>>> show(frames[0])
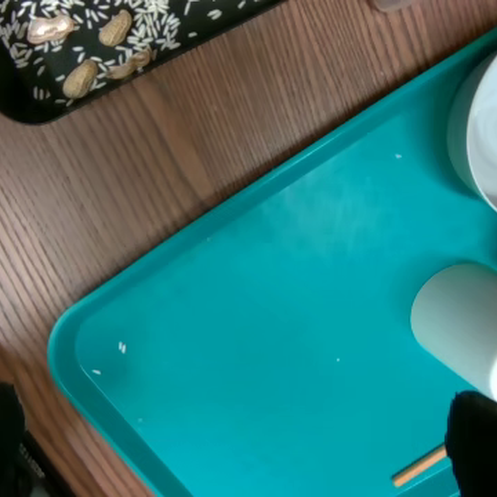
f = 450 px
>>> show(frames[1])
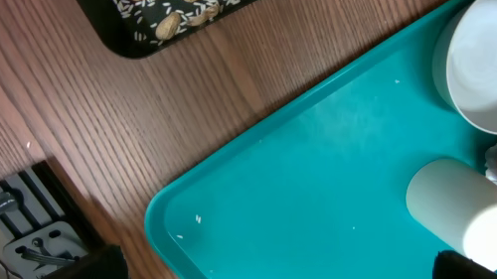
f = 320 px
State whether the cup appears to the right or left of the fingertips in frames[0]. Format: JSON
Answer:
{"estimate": "right"}
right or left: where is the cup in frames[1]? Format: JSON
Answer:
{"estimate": "right"}
